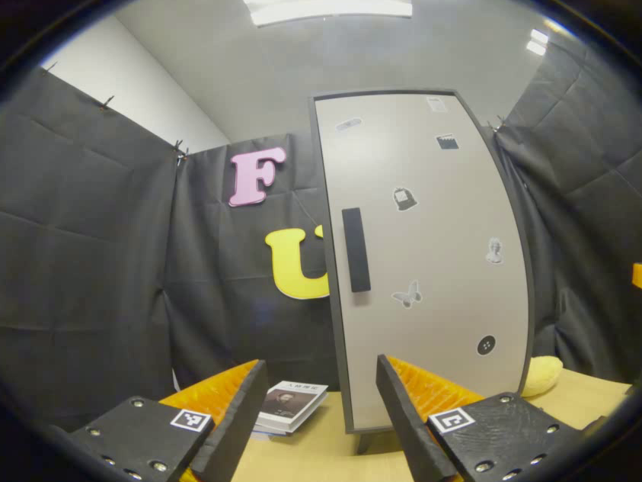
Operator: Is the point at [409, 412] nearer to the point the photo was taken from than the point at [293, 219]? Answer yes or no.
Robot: yes
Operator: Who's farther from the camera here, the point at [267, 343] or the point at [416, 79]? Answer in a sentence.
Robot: The more distant is the point at [416, 79].
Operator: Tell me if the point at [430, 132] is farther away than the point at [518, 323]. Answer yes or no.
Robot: yes
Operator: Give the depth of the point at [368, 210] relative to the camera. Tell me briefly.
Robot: Looks like 41.5cm.
